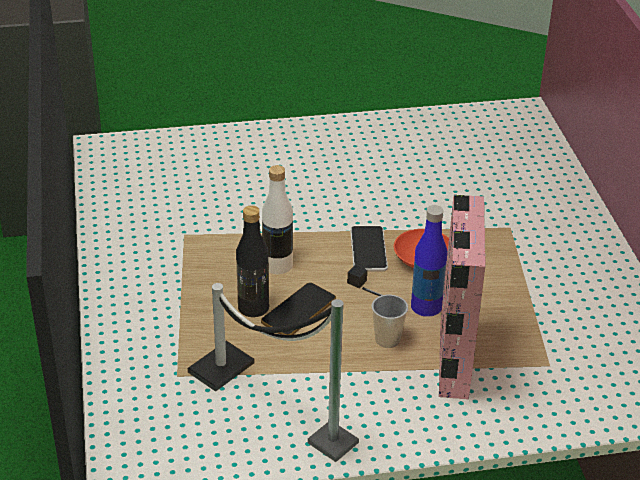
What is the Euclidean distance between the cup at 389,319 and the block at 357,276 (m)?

Approx. 0.19m

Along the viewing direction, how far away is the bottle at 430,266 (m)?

Approx. 2.29m

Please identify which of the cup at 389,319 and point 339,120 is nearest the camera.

The cup at 389,319

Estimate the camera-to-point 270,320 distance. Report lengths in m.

Approx. 2.34m

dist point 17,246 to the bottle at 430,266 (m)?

Approx. 1.70m

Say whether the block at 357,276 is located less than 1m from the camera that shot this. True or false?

False

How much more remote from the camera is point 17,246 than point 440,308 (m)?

Approx. 1.23m

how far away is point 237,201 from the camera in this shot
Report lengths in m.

Approx. 2.65m

